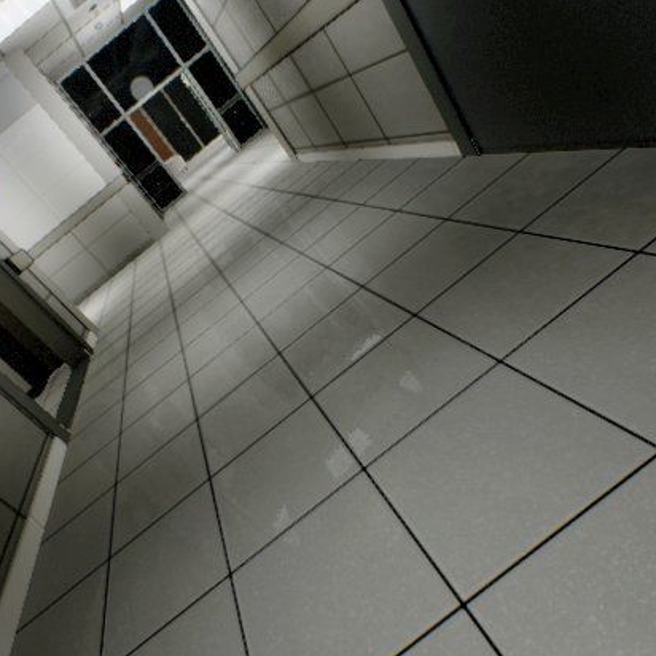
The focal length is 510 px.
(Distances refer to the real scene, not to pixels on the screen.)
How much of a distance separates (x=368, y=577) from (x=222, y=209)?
6.08m

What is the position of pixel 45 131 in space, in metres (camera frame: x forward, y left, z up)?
(7.26, 4.27, 2.96)

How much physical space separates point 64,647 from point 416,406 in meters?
1.43

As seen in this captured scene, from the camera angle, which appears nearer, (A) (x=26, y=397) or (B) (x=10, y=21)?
(A) (x=26, y=397)

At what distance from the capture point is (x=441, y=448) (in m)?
1.41

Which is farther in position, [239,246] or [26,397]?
[239,246]

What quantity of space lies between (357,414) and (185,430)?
1004 millimetres

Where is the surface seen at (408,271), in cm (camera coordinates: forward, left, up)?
(230, -34, 24)

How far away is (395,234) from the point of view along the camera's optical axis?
2.69 m

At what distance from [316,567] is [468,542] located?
40 cm

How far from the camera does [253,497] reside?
1.67 m

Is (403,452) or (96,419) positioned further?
(96,419)

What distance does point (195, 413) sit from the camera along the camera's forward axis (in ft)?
7.93

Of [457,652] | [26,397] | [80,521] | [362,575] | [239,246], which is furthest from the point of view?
[239,246]

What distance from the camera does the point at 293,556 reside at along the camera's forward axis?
54.4 inches

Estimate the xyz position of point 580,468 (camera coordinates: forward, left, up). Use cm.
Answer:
(116, -53, -30)

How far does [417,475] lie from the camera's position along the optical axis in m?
1.38

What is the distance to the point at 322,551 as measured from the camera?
4.41ft

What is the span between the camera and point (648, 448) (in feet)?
3.66

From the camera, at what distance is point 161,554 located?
5.58ft

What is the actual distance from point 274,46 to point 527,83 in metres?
2.53

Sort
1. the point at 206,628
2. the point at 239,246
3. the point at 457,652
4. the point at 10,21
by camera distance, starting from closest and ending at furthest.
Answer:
the point at 457,652
the point at 206,628
the point at 239,246
the point at 10,21

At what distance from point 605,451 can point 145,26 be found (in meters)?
11.8
